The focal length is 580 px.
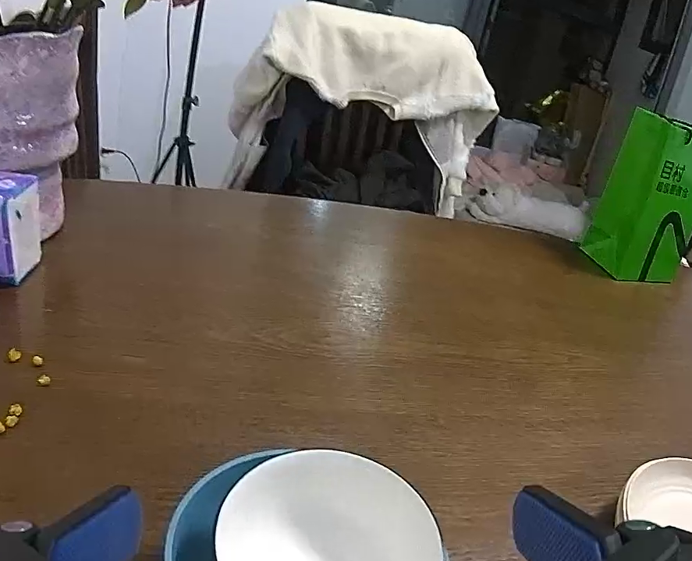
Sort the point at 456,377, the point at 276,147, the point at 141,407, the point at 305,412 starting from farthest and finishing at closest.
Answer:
1. the point at 276,147
2. the point at 456,377
3. the point at 305,412
4. the point at 141,407

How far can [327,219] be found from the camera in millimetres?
813

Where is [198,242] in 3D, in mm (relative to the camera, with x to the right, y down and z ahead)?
(-174, -47, 680)

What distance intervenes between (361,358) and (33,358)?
30.1 cm

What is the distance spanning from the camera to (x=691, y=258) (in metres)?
2.71

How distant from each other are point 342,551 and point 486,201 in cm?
298.1

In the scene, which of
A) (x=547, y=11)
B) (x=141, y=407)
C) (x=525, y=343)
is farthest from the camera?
(x=547, y=11)

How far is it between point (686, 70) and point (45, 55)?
2800mm

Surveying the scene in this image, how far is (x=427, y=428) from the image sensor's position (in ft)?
1.60

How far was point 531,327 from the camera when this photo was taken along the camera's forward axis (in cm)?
68.2

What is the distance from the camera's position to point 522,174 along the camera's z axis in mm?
3839

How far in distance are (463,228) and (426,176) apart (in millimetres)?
783

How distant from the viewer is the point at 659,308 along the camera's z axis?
2.782 feet

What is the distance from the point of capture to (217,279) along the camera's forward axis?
0.62 metres

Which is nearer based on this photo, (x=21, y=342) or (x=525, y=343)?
(x=21, y=342)

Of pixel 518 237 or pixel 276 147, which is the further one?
pixel 276 147

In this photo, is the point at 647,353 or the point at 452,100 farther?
the point at 452,100

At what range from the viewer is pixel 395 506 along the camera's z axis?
0.998 feet

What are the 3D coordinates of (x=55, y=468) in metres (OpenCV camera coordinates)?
(-0.206, 0.129, 0.360)

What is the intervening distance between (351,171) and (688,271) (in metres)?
0.93

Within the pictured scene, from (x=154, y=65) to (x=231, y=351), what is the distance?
1474 mm

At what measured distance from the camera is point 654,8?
3.48 m

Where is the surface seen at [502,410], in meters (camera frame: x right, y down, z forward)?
(0.150, 0.121, 0.534)
